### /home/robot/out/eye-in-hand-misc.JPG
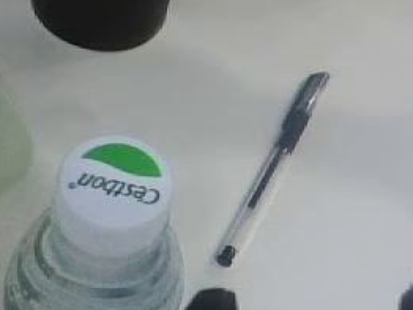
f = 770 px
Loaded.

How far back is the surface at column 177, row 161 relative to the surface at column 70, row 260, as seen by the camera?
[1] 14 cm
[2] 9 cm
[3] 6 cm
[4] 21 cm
4
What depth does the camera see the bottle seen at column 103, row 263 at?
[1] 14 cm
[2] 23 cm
2
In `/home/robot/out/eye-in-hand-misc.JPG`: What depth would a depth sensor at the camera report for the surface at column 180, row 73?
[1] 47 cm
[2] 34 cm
1
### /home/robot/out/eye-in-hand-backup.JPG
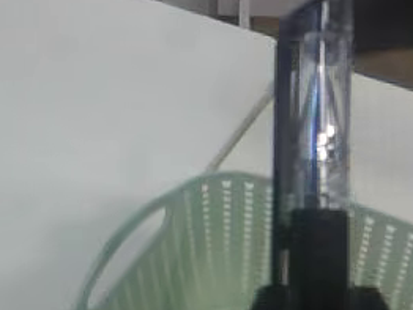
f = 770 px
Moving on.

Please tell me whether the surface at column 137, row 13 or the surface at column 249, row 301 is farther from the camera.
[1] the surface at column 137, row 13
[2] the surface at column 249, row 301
1
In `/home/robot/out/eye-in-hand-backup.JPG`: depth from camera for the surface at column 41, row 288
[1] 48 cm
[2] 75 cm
1
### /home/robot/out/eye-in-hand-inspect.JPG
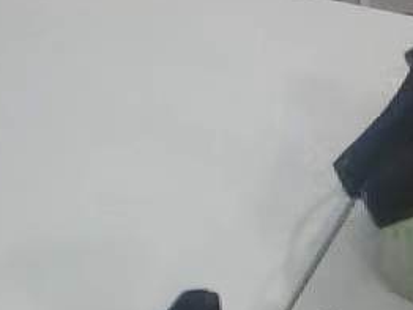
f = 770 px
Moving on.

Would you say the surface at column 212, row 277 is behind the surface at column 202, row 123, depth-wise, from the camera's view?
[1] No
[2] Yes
1
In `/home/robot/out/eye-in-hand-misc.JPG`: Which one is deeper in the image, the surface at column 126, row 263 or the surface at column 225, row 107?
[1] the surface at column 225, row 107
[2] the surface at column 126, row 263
1
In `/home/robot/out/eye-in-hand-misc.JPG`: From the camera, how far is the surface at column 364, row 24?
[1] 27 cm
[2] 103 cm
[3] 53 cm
3
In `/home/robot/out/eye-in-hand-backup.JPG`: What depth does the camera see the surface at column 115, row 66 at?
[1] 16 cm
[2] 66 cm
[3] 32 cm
2
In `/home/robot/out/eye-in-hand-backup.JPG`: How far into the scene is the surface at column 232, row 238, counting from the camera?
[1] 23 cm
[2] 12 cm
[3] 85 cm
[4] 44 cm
4
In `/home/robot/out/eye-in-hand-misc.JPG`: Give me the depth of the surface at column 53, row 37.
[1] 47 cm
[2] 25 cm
1
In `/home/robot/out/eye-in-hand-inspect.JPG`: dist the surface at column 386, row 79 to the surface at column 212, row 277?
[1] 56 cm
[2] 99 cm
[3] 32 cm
3
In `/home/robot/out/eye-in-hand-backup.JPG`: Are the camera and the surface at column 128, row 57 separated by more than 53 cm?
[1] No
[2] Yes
2
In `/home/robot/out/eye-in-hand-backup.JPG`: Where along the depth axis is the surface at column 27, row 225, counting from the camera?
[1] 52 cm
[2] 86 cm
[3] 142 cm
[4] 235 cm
1
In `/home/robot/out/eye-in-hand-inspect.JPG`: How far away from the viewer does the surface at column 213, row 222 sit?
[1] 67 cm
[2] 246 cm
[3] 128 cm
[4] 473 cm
1
